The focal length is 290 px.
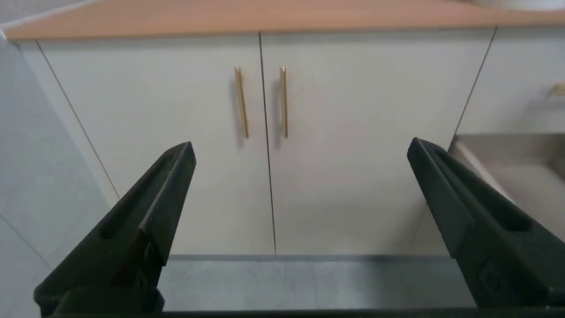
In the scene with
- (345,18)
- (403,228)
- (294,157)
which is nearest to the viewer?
(345,18)

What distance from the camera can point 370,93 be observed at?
0.55 metres

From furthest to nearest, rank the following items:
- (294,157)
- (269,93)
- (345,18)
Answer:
(294,157), (269,93), (345,18)

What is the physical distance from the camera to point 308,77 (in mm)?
530

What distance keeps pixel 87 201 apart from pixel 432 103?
0.79 metres

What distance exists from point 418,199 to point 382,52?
39.8 cm

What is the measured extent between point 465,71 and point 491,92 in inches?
2.98

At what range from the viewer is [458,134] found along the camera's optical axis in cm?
61.0

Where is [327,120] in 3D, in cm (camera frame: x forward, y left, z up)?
(58.7, -9.0, 8.6)

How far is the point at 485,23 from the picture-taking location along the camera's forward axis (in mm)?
458

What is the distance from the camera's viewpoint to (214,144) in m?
0.63

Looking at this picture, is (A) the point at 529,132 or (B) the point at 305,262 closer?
(A) the point at 529,132

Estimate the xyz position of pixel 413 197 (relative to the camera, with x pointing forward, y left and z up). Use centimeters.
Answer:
(72.3, -32.5, -8.5)

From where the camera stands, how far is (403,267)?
0.95m

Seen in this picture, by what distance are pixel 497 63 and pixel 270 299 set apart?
0.82 metres

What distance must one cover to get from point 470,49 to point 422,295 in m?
0.73

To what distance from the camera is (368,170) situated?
668 mm

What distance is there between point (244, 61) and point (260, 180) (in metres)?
0.29

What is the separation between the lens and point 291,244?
0.85 m

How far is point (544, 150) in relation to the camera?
752 millimetres

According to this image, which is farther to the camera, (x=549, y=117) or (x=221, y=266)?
(x=221, y=266)

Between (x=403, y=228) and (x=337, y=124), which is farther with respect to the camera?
(x=403, y=228)

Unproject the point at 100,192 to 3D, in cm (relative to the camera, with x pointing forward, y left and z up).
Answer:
(71.1, 45.5, -7.2)
